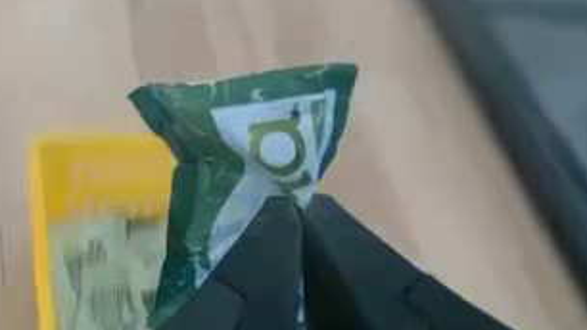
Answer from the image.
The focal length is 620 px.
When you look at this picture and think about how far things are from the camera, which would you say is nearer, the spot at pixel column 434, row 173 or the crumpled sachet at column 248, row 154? the crumpled sachet at column 248, row 154
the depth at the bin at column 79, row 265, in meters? 0.256 meters
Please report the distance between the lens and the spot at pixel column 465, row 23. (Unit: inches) 18.9 inches
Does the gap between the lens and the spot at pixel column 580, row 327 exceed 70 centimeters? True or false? false
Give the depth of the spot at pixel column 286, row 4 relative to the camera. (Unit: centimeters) 44.1 centimeters
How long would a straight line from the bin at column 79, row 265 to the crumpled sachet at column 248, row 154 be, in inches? 6.6 inches
